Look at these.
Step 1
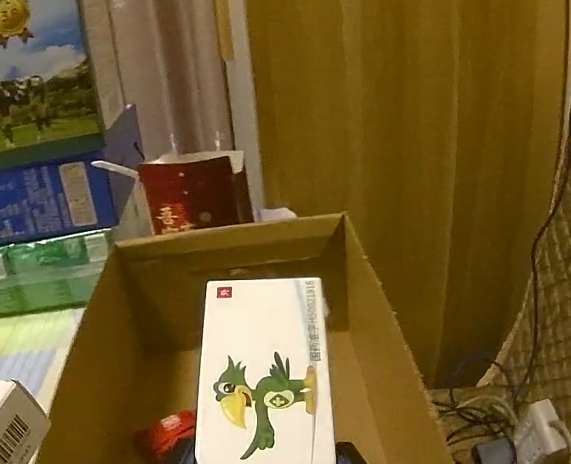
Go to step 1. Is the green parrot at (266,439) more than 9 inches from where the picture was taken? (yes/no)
No
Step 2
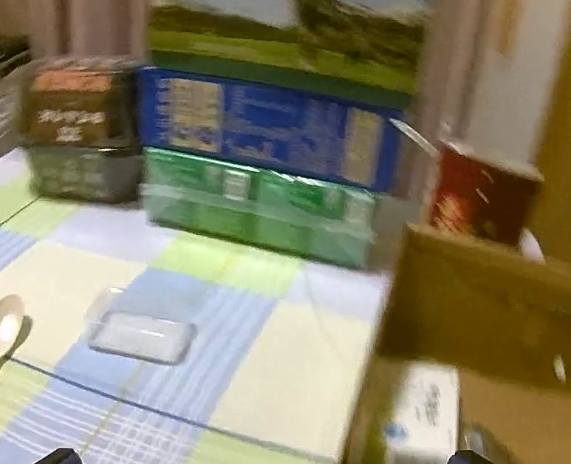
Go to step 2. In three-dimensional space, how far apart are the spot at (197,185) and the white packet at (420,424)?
Roughly 14.4 inches.
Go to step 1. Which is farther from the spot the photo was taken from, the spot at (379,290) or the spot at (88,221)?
I think the spot at (88,221).
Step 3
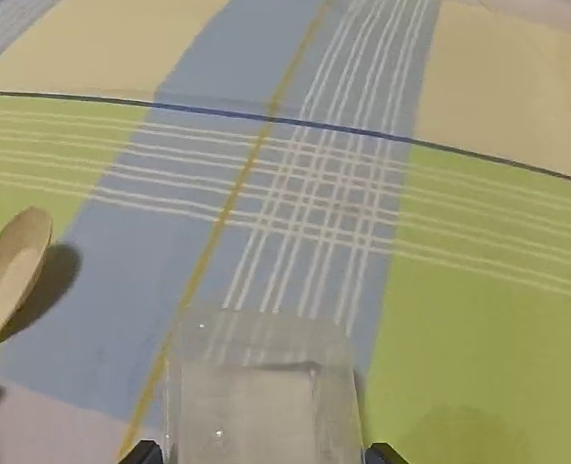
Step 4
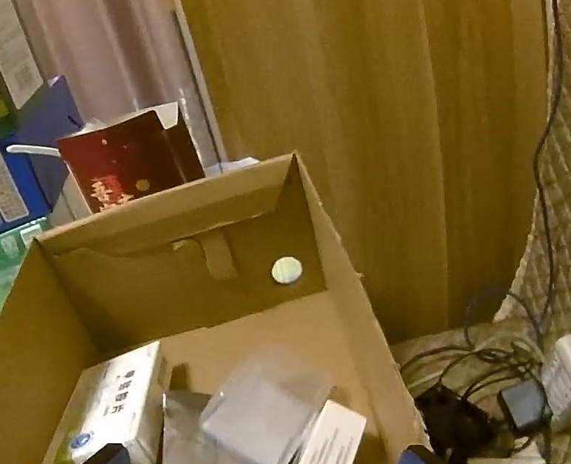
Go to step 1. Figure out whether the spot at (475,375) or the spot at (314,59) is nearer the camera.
The spot at (314,59), by the look of it.
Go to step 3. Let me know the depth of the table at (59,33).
I'd say 14.5 inches.
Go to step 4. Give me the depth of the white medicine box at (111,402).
Somewhere near 13.5 inches.
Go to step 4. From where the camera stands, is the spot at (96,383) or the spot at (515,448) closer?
The spot at (96,383) is closer to the camera.
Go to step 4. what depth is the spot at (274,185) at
Maybe 15.9 inches.
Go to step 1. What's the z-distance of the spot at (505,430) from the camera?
29.6 inches.
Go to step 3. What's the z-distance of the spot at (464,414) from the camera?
7.4 inches, roughly.
